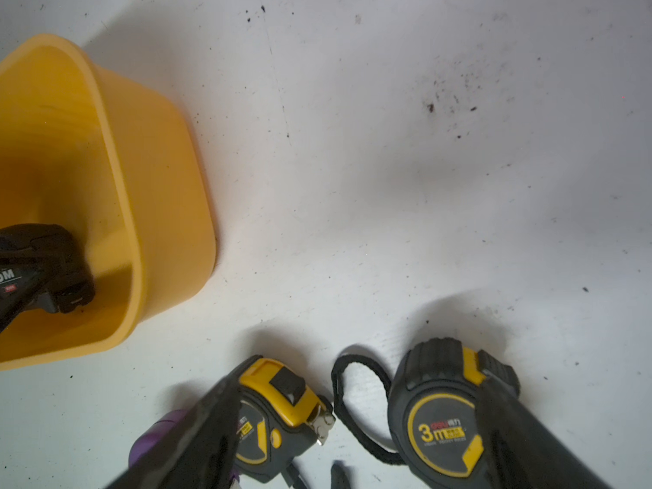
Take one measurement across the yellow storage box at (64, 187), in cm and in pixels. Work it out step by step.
Physical span ≈ 16.0 cm
Edges: (27, 41), (105, 349)
Span in pixels = √((105 - 27)² + (349 - 41)²) = 318 px
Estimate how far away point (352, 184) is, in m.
0.172
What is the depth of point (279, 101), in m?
0.182
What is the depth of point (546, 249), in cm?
14.3
